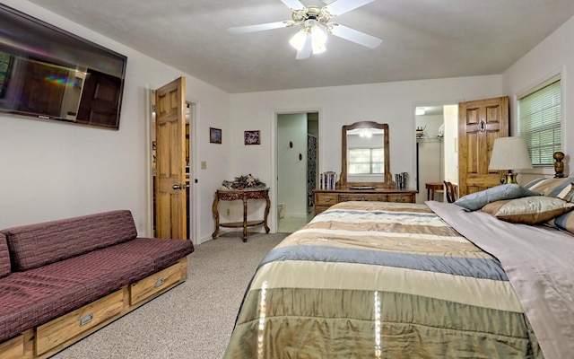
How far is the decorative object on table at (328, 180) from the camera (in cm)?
477.3
